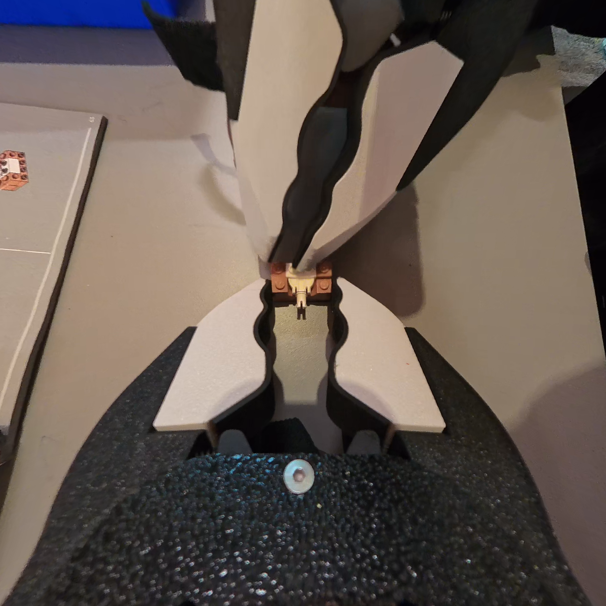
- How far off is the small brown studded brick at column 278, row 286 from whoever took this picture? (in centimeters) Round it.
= 13
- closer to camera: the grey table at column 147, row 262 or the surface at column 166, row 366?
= surface at column 166, row 366
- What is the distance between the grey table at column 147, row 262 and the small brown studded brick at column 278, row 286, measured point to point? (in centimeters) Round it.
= 8
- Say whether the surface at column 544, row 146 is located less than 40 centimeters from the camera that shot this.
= yep
